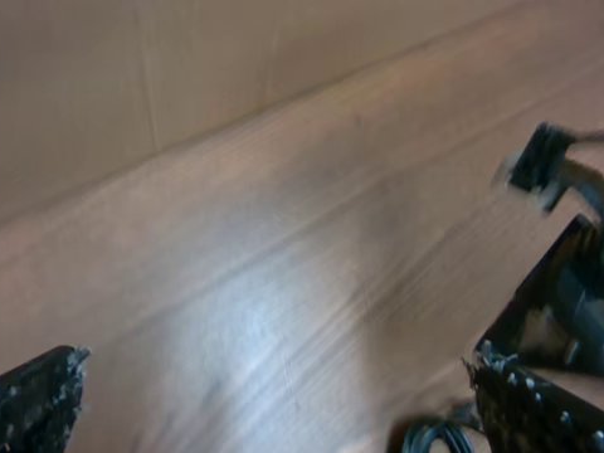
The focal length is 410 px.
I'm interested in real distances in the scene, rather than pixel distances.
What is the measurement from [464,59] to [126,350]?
2.095 feet

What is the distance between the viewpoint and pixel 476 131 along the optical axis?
606 mm

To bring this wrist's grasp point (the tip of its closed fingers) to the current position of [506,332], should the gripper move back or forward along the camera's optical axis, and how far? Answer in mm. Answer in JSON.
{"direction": "forward", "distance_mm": 174}

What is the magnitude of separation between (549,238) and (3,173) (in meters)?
0.642

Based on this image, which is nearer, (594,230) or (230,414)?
(594,230)

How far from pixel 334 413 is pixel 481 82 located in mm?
536

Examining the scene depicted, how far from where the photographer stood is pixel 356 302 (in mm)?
467

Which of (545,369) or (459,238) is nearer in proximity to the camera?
(545,369)

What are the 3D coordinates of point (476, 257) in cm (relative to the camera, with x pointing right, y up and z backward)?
(21.9, -3.9, -52.5)

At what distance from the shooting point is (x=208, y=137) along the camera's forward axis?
0.502 metres

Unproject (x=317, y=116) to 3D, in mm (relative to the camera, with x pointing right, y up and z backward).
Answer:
(21, 148, -552)

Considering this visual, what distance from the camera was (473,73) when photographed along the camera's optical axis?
0.652 m

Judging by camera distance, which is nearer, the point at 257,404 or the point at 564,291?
the point at 564,291

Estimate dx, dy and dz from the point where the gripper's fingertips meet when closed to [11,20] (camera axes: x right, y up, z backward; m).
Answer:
(-0.184, 0.168, -0.161)

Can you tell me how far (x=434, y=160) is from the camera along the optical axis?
0.569 m

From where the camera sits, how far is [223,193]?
0.481m

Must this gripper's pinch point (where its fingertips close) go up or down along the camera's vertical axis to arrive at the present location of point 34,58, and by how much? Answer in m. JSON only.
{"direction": "up", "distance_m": 0.156}

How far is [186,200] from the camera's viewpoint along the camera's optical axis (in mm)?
467

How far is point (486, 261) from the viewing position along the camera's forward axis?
0.526 m

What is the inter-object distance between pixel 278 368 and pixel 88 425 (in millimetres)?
185

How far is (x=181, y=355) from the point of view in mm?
404

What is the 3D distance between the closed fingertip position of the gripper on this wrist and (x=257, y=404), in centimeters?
34.2

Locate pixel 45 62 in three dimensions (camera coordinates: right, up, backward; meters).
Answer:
(-0.191, 0.123, -0.294)

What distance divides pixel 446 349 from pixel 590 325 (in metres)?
0.256

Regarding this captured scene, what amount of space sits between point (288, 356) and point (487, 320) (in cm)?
24.6

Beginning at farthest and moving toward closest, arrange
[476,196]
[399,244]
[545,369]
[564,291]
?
[476,196] > [399,244] > [545,369] > [564,291]

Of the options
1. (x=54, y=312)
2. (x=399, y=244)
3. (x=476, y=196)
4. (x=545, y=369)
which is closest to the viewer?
(x=545, y=369)
